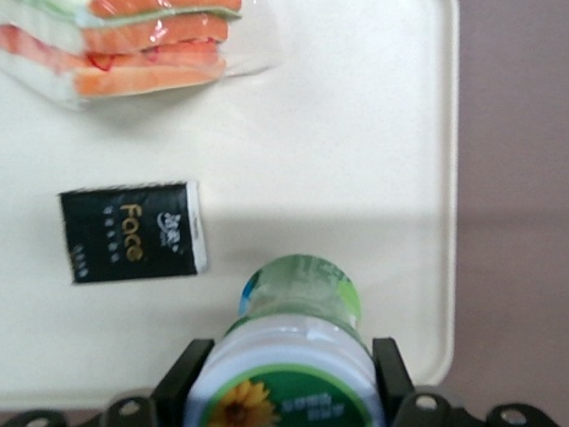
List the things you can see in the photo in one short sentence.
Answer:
A pale tray holds a small black packet and a clear-wrapped item with orange layers, and a white and green container is between the gripper's jaws.
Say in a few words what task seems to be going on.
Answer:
Picking up or placing a container
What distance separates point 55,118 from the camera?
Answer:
about 294 mm
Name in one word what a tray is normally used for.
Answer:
Carrying
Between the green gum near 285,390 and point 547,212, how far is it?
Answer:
about 234 mm
